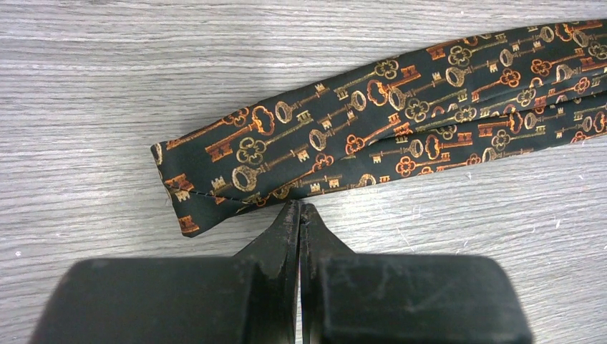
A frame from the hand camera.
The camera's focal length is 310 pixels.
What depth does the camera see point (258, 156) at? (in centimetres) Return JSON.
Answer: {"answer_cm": 12.3}
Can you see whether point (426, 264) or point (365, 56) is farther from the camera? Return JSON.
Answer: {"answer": "point (365, 56)"}
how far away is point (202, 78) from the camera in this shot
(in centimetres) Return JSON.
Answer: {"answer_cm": 13.2}
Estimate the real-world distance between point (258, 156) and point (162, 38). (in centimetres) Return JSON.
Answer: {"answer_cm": 6.3}
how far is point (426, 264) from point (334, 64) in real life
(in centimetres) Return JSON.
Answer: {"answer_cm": 12.6}
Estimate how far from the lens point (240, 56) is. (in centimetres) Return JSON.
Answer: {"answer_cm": 13.4}
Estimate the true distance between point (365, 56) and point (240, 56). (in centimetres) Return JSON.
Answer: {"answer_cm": 5.9}
